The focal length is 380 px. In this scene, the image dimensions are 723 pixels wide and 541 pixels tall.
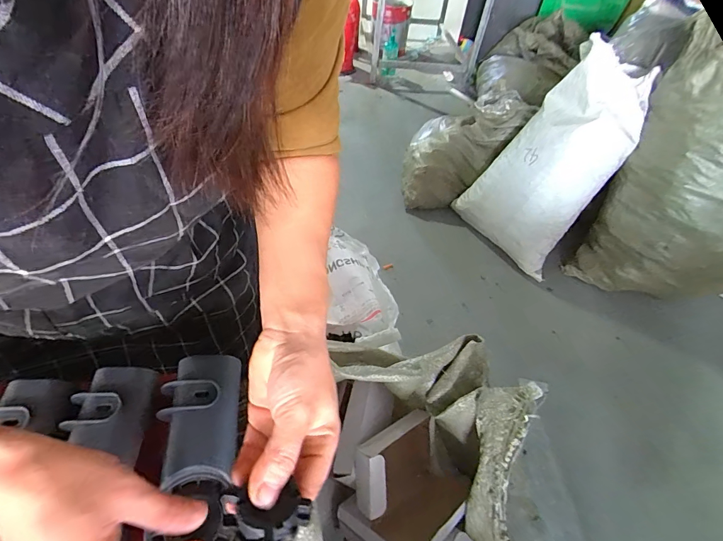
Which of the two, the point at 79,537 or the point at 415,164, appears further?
the point at 415,164

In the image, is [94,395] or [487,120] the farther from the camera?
[487,120]

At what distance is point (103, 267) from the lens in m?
0.235

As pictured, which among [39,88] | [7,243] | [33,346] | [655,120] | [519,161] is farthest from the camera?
[519,161]

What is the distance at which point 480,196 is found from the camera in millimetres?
1488

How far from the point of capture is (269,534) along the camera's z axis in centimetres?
20.8

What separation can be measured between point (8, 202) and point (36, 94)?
0.038 metres

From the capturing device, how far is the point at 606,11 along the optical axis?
1.821 m

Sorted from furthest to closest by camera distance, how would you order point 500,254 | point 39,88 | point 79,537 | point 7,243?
point 500,254 → point 79,537 → point 7,243 → point 39,88

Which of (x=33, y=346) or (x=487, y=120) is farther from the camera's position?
(x=487, y=120)

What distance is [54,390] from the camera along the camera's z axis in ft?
1.108

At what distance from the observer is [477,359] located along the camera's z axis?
0.510m

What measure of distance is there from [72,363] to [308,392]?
0.380 metres

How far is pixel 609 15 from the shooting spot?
1801mm

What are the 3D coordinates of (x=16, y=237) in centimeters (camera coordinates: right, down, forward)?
(-12.9, -1.2, 14.3)

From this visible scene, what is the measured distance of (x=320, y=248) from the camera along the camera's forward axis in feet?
1.008

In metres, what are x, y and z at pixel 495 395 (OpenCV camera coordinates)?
(0.146, 0.136, 0.417)

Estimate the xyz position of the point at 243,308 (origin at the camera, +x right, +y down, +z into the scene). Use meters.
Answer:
(-0.150, 0.048, 0.485)

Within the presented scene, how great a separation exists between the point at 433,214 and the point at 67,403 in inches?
57.05

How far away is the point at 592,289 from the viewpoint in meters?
1.522

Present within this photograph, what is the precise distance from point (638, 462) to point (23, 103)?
4.857 feet

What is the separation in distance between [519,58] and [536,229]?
116.2 centimetres

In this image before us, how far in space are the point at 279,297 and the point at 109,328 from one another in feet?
0.639
